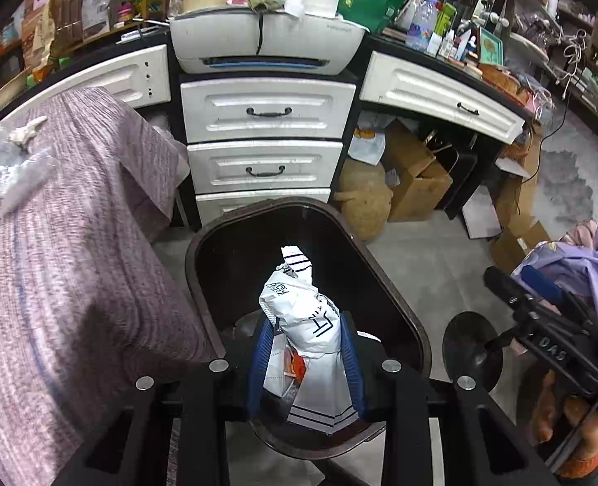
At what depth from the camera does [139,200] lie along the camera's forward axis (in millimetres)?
183

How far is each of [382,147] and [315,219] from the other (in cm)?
70.8

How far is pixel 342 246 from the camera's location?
332mm

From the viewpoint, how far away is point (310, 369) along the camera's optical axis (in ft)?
0.348

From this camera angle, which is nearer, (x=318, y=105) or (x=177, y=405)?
(x=177, y=405)

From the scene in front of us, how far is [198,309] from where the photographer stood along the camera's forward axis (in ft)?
0.773

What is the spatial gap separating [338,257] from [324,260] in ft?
0.118

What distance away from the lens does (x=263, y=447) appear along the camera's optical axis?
533 mm

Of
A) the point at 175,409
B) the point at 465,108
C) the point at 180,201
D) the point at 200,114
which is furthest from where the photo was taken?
the point at 180,201

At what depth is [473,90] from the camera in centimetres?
54.2

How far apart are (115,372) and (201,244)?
20.8cm

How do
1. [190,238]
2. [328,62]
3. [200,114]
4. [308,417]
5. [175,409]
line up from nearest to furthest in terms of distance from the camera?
[175,409] → [308,417] → [328,62] → [200,114] → [190,238]

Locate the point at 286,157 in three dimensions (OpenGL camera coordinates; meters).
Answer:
(-0.035, 0.237, -0.677)

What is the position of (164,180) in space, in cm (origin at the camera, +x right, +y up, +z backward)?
(-14.8, 7.0, -24.5)

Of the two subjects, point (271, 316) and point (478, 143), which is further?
point (478, 143)

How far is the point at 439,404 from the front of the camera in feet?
0.187

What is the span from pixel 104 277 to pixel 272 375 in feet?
0.310

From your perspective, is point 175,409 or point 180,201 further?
point 180,201

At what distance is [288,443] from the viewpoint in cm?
16.8

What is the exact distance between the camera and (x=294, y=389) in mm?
106

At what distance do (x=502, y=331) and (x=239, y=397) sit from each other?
1276 mm

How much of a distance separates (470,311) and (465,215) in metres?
0.557

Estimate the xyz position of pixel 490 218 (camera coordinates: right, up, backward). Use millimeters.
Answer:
(1126, 157, -1176)
